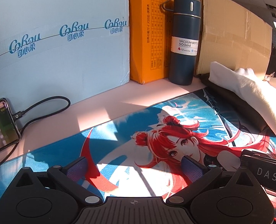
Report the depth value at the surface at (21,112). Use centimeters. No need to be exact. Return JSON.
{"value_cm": 17}
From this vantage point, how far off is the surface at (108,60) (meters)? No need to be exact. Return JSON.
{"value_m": 0.27}
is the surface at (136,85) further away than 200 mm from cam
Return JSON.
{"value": true}
